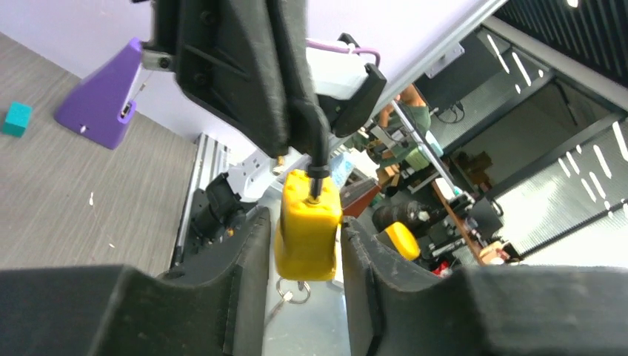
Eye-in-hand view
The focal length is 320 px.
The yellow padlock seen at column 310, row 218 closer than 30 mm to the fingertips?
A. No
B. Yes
B
